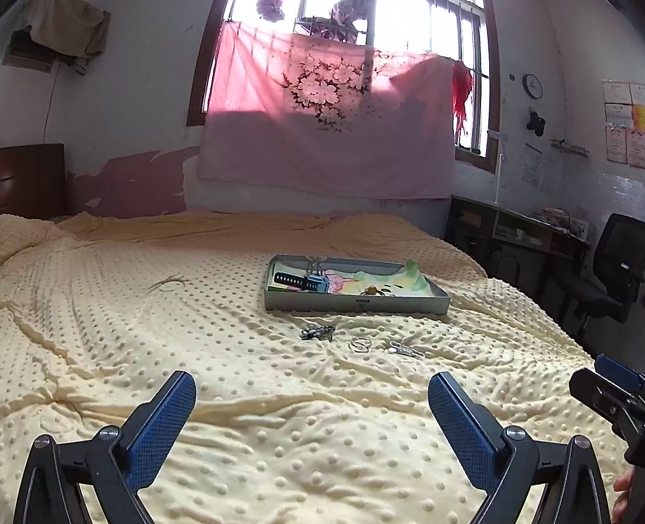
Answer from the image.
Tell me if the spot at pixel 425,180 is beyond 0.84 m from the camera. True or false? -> true
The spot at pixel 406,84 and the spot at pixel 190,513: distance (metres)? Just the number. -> 1.724
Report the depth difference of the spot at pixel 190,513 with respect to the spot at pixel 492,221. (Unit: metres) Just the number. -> -1.023
